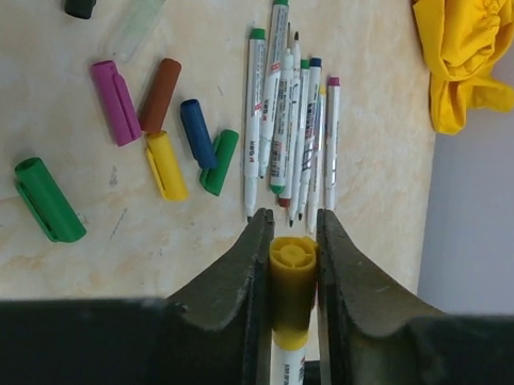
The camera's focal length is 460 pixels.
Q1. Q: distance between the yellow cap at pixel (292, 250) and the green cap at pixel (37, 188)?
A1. approx. 0.130 metres

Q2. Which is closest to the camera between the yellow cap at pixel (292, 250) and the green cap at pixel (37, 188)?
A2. the yellow cap

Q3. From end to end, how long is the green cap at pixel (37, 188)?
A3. approx. 0.041 metres

